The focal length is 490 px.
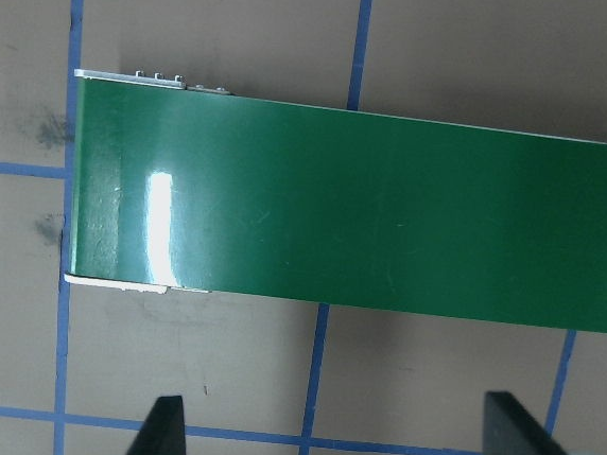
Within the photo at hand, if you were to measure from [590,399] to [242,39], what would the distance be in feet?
1.574

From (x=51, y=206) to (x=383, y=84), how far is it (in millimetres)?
316

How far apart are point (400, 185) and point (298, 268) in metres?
0.102

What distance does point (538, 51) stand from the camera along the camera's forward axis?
43.1 cm

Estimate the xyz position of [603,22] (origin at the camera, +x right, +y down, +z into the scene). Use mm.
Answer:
(261, -178, 429)

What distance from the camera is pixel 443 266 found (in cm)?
39.1

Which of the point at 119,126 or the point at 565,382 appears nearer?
the point at 119,126

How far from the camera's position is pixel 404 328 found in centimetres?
47.2

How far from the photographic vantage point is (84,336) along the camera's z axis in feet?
1.512

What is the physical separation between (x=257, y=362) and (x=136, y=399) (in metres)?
0.124

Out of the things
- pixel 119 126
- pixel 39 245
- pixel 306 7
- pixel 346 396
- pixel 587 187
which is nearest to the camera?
pixel 119 126

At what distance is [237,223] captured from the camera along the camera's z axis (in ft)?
1.242

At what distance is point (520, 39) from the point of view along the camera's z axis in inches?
16.90

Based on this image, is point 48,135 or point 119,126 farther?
point 48,135

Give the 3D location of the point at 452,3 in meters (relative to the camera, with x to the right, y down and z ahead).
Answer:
(0.128, -0.192, 0.422)

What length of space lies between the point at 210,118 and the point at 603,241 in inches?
12.77

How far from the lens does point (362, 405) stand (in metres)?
0.485

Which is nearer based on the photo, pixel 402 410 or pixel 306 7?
pixel 306 7

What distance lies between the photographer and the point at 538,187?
15.19 inches

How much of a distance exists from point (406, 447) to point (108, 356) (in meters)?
0.307

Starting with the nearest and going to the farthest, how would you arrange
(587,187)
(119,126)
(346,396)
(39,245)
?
1. (119,126)
2. (587,187)
3. (39,245)
4. (346,396)

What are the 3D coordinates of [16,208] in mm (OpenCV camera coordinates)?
(-259, -17, 437)

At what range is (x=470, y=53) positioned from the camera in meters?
0.430
